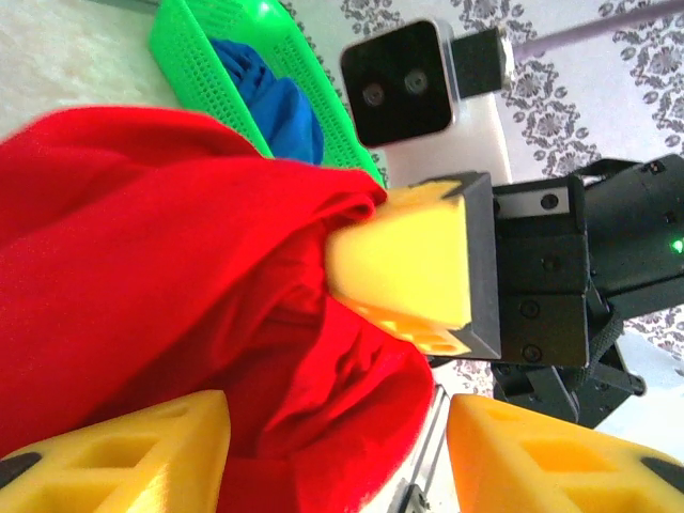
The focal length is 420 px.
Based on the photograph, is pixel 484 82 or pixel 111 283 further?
pixel 484 82

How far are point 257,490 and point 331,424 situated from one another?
0.023 meters

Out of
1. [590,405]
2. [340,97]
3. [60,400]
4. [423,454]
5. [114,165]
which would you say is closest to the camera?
[60,400]

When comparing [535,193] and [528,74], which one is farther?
[528,74]

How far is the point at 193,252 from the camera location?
3.39 inches

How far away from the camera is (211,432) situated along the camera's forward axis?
8.3 cm

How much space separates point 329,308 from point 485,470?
4.6cm

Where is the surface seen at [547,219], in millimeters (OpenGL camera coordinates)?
(77, 15, -151)

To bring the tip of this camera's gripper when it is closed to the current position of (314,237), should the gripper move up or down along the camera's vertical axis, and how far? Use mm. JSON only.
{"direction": "up", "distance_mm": 39}

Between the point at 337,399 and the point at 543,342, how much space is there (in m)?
0.078

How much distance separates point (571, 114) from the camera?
54.6cm

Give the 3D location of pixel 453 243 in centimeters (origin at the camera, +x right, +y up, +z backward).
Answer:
(2.9, 0.4, -10.1)

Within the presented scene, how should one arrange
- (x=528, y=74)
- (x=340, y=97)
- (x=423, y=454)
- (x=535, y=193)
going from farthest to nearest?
(x=340, y=97), (x=423, y=454), (x=528, y=74), (x=535, y=193)

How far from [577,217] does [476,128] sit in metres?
0.051

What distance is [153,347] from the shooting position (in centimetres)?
8.4

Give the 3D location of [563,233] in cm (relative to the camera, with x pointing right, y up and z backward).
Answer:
(8.0, 0.9, -14.7)

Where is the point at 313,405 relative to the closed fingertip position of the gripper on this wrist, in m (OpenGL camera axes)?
(-0.006, -0.001, -0.007)

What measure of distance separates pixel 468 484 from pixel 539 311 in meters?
0.079

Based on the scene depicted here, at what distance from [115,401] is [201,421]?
1.9cm

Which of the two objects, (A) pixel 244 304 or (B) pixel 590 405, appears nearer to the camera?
(A) pixel 244 304

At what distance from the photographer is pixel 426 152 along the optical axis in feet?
0.564

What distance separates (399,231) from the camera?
0.325 ft

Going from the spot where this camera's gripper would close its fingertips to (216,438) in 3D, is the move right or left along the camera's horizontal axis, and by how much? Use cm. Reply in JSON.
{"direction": "left", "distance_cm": 2.5}

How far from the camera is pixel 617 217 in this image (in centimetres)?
19.4

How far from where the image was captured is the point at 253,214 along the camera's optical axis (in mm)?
89

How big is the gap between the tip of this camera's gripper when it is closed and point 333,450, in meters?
0.012

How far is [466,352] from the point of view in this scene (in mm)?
125
